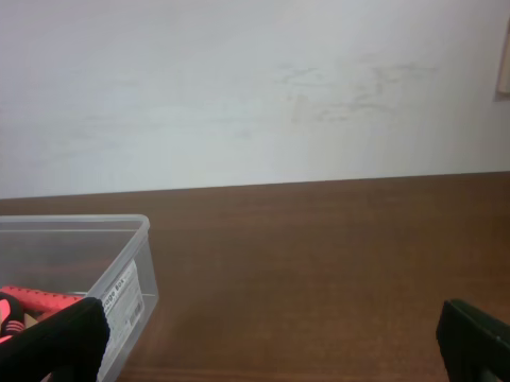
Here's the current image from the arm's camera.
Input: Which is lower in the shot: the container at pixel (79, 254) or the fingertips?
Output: The fingertips are lower in the shot.
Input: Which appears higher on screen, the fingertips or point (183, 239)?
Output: Point (183, 239) is higher in the shot.
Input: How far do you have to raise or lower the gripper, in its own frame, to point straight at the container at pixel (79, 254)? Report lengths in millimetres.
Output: The gripper should go 146 millimetres down.
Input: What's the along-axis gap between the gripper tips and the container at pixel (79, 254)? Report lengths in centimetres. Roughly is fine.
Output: Approximately 23 centimetres.
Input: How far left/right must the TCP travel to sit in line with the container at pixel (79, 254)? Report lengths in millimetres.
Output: I'd say 209 millimetres left.
